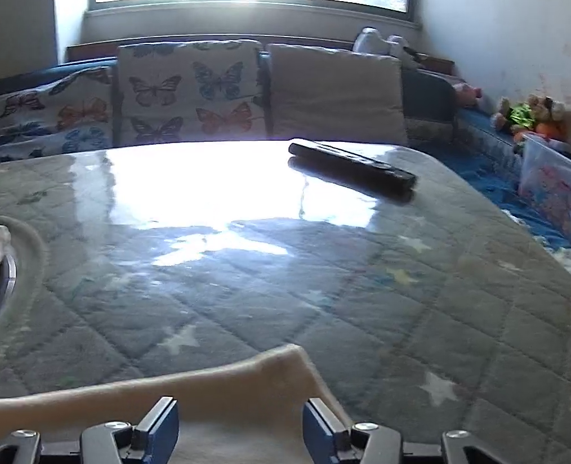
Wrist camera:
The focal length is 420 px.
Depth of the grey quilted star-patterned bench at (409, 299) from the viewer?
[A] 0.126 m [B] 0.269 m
B
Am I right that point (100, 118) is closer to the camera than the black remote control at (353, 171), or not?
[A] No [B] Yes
A
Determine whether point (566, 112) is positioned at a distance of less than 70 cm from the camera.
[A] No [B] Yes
A
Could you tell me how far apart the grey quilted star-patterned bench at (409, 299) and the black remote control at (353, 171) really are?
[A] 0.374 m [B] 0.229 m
B
